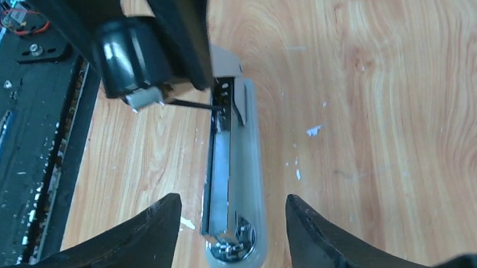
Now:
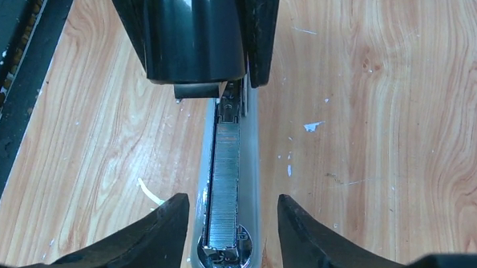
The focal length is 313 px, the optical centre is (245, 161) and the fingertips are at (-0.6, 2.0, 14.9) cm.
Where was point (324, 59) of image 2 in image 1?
[316, 68]
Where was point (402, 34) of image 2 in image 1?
[389, 27]
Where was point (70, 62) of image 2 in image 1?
[105, 120]
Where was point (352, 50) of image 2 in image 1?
[342, 54]
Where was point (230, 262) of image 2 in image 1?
[236, 251]
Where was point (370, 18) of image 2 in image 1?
[355, 22]
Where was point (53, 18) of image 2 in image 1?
[91, 89]
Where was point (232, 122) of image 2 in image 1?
[226, 130]
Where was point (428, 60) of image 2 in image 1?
[421, 45]
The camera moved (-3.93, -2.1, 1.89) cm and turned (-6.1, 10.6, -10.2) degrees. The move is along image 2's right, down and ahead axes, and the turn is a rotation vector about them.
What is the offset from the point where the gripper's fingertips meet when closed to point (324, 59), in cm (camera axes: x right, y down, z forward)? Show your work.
Same point in image 1: (316, 68)
Lens distortion: small
Corrected for the turn = (316, 68) rotated by (6.1, -10.6, 10.2) degrees = (277, 43)
Shift in x = 277 - 324 = -47 px
Pixels from centre = 277 - 245 = 32 px
Depth = (focal length × move right - pixels from centre × move ahead) / shift = (313 × (-3.93) - 32 × 1.89) / (-47) = (-1230.09 - 60.48) / (-47) = -1290.57 / (-47) = 27.5 cm
Right of the camera = (x - centre x) × depth / focal length = (324 - 245) × 27.5 / 313 = 6.9 cm
Down from the camera = (y - centre y) × depth / focal length = (59 - 161) × 27.5 / 313 = -9.0 cm
From the fingertips = (right, down, depth) - fingertips = (6.9, -9.0, 27.5) - (-0.6, 2.0, 14.9) = (7.5, -11.0, 12.6) cm
Is that point where the fingertips would close? no
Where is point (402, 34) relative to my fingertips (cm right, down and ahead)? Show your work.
Same point in image 1: (389, 27)
Lens distortion: small
Corrected for the turn = (389, 27) rotated by (6.1, -10.6, 10.2) degrees = (352, 20)
Shift in x = 352 - 402 = -50 px
Pixels from centre = 352 - 245 = 107 px
Depth = (focal length × move right - pixels from centre × move ahead) / shift = (313 × (-3.93) - 107 × 1.89) / (-50) = (-1230.09 - 202.23) / (-50) = -1432.32 / (-50) = 28.6 cm
Right of the camera ≈ 14.6 cm
Down from the camera ≈ -11.8 cm
From the fingertips = (right, down, depth) - fingertips = (14.6, -11.8, 28.6) - (-0.6, 2.0, 14.9) = (15.2, -13.8, 13.7) cm
Is that point where the fingertips would close? no
